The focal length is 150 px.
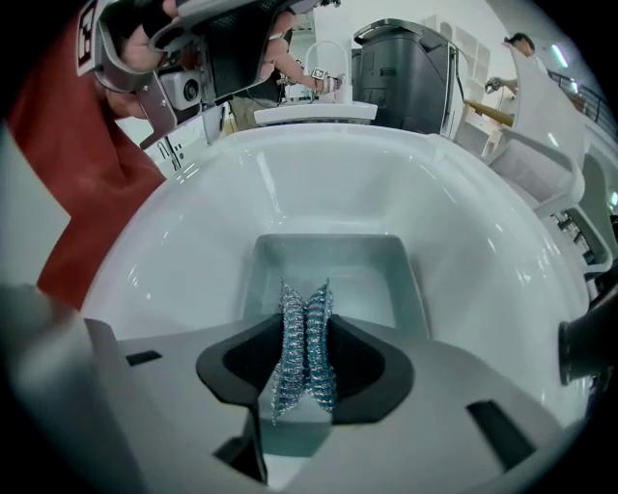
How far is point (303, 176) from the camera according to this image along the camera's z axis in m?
0.18

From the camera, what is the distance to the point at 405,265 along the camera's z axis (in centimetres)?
14.7

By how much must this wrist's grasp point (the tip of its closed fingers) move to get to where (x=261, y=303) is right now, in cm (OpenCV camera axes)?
(-5.0, 1.6, 5.3)

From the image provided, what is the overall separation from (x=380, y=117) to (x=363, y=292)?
3.423 feet

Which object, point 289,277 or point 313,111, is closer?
point 289,277

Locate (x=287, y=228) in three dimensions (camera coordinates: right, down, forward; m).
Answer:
(-0.033, -0.026, 0.214)

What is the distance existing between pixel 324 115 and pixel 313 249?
0.56m

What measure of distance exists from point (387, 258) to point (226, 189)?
21.4 cm

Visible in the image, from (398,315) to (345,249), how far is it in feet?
0.33

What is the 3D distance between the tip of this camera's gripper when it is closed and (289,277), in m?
0.07

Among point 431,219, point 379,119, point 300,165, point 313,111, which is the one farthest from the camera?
point 379,119

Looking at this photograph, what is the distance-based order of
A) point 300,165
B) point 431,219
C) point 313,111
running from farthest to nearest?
1. point 313,111
2. point 300,165
3. point 431,219

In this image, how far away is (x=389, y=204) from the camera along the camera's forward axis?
0.622 feet

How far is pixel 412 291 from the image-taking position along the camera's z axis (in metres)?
0.13

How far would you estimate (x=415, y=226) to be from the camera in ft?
0.53

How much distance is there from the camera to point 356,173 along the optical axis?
0.574ft

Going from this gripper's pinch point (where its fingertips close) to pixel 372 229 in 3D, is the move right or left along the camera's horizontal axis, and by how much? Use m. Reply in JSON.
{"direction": "right", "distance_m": 0.101}

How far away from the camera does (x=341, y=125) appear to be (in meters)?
0.19

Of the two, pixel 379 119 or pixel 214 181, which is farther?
pixel 379 119

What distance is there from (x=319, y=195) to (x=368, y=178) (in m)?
0.07

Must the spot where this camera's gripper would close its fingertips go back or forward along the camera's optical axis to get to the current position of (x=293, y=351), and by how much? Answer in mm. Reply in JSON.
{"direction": "back", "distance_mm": 30}

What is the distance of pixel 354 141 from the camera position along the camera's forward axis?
0.16 metres

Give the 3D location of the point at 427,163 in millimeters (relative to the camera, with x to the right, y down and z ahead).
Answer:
(144, -100, 135)

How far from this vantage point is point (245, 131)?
0.20 metres

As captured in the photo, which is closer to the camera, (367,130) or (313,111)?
(367,130)

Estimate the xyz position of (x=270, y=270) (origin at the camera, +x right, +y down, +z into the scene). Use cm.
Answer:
(-4.9, 3.2, 17.9)
